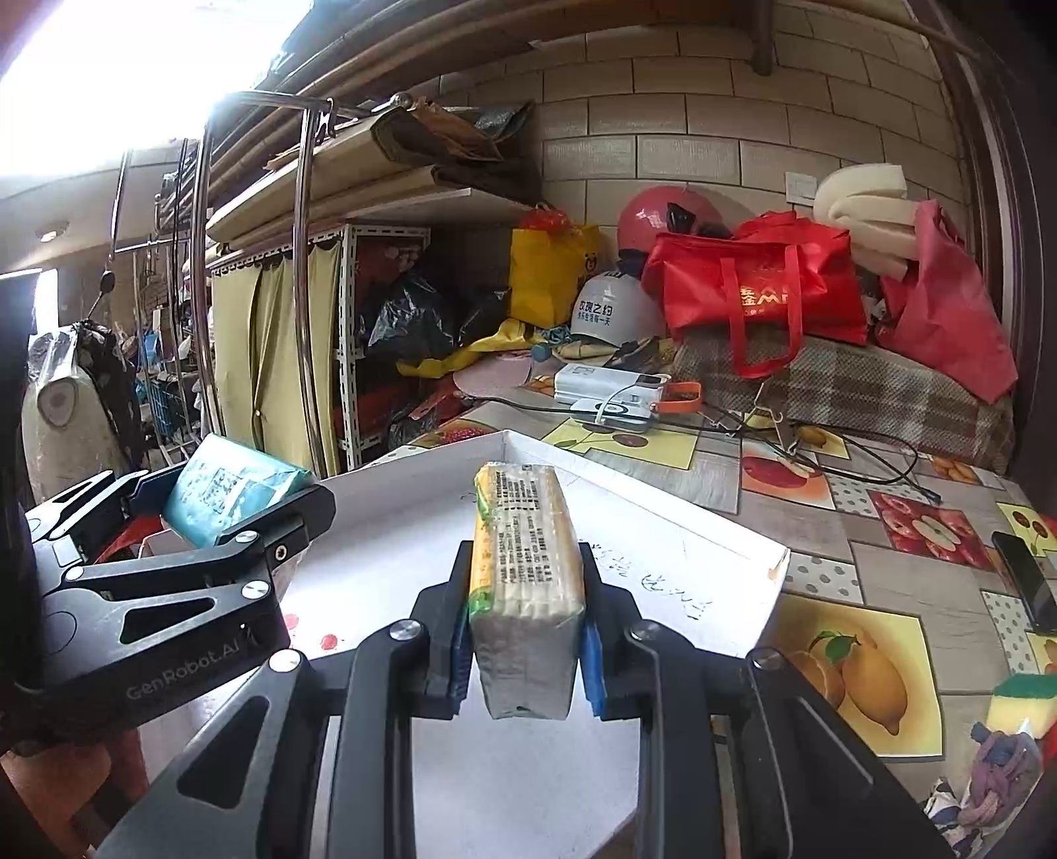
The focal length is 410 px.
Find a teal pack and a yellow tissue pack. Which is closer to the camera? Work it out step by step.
Teal pack: at (224, 489), depth ~ 13.0 cm
Yellow tissue pack: at (524, 555), depth ~ 9.9 cm
Compare the depths: 9.9 < 13.0
Answer: yellow tissue pack
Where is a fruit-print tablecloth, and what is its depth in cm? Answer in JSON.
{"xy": [859, 595], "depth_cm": 19.7}
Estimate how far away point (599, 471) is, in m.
0.298
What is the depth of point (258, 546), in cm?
9.8
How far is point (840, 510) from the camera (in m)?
0.298
